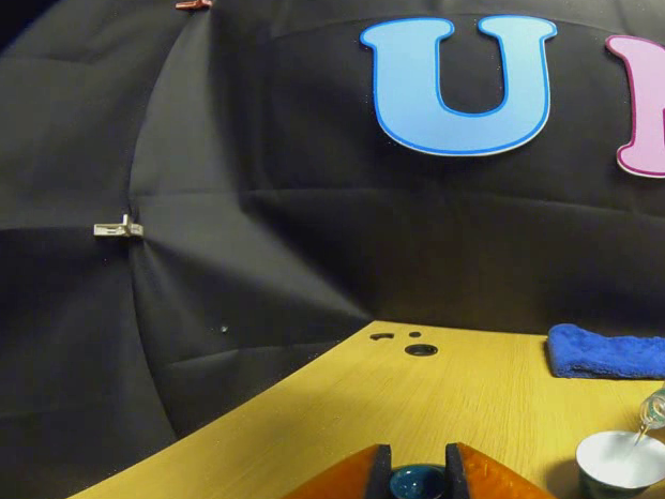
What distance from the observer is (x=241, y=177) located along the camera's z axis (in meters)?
0.69

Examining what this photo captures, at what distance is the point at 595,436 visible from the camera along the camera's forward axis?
16.7 centimetres

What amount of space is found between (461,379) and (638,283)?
14.49 inches

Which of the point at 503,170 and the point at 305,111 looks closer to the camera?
the point at 503,170

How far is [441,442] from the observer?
0.871 feet

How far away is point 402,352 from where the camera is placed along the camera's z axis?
0.54 m

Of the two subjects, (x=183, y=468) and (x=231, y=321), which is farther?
(x=231, y=321)

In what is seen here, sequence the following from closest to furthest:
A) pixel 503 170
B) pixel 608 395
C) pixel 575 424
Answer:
pixel 575 424 < pixel 608 395 < pixel 503 170

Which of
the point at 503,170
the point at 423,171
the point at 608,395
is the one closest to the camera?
the point at 608,395

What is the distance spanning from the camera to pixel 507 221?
0.50 m

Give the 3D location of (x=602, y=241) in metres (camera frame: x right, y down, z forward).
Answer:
(0.424, -0.029, 0.424)

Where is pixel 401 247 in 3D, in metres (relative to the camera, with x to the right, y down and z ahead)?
(0.122, -0.004, 0.608)

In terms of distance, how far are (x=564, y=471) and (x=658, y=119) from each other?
583 mm

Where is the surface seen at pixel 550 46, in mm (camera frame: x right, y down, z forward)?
(325, -408, 392)

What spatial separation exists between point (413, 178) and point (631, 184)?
0.36m

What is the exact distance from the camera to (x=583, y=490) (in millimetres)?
137

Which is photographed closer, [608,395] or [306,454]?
[306,454]

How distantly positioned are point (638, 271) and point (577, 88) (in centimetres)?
36.6

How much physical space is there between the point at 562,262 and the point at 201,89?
0.81 m

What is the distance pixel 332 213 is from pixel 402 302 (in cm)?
23.9

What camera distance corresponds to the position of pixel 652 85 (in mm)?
307

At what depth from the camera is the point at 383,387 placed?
16.05 inches

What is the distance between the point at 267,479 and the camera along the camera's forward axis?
8.54 inches
